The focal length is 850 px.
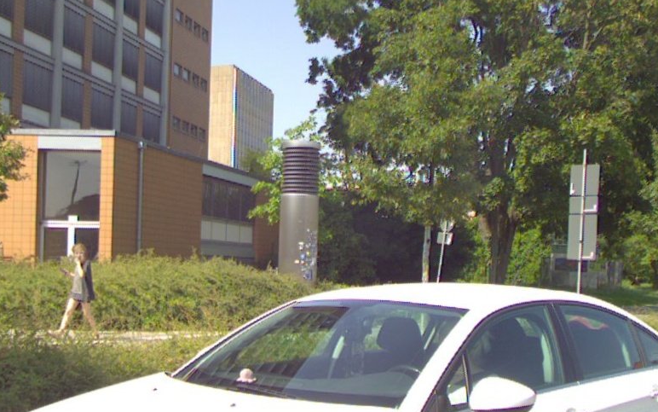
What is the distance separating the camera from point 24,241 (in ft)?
81.6

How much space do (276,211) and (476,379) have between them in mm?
20517

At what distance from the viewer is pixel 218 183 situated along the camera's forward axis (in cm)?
3256

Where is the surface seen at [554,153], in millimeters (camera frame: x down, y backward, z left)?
(-1701, -30646, -7627)

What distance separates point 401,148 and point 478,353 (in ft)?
30.4

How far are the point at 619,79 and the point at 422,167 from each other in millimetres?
20865

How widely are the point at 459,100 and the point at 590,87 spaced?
23.1 metres

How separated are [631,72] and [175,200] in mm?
20800

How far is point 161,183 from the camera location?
90.5ft

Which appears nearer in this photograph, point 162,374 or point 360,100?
point 162,374

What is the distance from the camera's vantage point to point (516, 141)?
113 feet

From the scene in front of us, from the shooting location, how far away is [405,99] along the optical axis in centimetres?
1412

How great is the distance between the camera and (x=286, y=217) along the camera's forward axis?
20.4m

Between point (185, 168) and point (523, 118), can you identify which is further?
point (523, 118)

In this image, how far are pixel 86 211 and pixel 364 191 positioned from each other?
1737 cm

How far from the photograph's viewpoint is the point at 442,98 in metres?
13.7

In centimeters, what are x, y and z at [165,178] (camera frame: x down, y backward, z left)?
(-89, -2789, 546)

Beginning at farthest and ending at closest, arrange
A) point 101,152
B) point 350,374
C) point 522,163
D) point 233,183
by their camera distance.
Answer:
point 233,183 → point 522,163 → point 101,152 → point 350,374

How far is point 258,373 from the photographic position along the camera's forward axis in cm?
389

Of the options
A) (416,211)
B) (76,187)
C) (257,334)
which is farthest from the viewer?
(76,187)

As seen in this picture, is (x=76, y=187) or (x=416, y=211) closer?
(x=416, y=211)

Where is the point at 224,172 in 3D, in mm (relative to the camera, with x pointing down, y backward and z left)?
(-1222, -32635, 4083)

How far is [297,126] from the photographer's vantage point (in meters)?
25.0
